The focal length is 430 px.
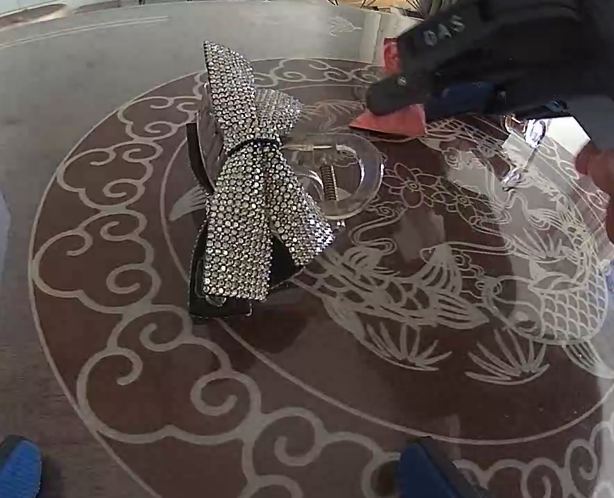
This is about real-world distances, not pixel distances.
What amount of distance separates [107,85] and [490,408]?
0.279 m

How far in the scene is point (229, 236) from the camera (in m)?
0.118

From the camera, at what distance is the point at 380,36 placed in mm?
393

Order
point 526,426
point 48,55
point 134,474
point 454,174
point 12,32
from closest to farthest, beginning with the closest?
point 134,474 → point 526,426 → point 454,174 → point 48,55 → point 12,32

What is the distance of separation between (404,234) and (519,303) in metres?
0.059

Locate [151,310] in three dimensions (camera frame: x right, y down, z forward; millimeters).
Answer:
(-52, 20, 136)

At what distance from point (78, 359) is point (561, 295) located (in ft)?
0.678

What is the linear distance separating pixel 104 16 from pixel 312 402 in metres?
0.441

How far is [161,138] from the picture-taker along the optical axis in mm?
209

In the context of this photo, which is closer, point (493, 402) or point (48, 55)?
point (493, 402)

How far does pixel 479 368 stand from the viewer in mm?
143

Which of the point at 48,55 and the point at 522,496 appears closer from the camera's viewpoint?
the point at 522,496

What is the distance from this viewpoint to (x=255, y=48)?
314 millimetres

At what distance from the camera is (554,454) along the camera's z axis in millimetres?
124

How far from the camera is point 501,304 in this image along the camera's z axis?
0.547ft

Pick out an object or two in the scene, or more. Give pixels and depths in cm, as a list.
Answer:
- red packet [395,122]: 22.7 cm
- rhinestone bow hair clip [256,198]: 12.3 cm

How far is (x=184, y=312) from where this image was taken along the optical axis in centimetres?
13.8

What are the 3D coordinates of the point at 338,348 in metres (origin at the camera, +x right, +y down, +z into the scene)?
(0.011, 0.032, 0.138)
